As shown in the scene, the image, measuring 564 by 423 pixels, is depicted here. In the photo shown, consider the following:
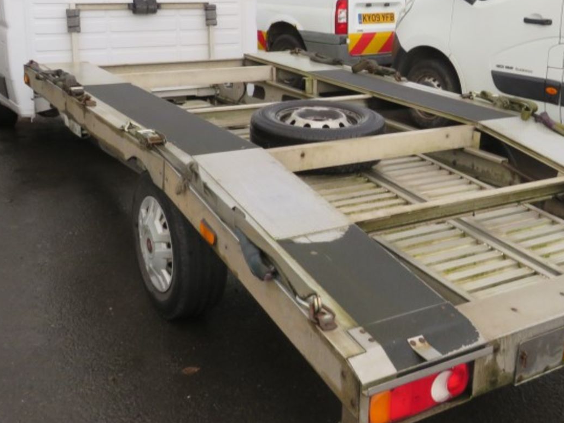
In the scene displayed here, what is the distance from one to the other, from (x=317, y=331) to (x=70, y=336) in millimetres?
1885

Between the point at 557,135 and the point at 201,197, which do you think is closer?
the point at 201,197

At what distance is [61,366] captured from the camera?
11.0 feet

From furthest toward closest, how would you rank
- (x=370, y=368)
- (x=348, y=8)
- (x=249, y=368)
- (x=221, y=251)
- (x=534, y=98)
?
1. (x=348, y=8)
2. (x=534, y=98)
3. (x=249, y=368)
4. (x=221, y=251)
5. (x=370, y=368)

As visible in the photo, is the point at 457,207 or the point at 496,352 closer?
the point at 496,352

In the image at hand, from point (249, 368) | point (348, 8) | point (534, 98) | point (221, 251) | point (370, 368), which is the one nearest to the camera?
point (370, 368)

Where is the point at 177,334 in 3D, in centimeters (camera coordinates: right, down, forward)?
(-48, 56, 355)

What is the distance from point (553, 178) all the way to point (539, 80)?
2.73 metres

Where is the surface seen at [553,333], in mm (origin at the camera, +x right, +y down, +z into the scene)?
(827, 372, 2208)

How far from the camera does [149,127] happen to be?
3599 mm

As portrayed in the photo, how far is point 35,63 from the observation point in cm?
520

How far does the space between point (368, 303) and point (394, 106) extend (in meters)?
2.84

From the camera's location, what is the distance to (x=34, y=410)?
3.07 m

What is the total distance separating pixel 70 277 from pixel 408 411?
8.71 ft

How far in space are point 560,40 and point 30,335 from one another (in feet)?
13.9

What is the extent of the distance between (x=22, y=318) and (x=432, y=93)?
8.68ft

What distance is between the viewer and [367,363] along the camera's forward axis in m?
1.93

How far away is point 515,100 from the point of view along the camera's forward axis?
13.4 ft

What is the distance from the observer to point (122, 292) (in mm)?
3997

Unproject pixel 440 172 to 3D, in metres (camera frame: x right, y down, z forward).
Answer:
(0.89, -0.22, 4.05)

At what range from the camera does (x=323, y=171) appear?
398cm

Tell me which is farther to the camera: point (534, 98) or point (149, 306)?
point (534, 98)

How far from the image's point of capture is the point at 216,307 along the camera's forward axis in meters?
3.78
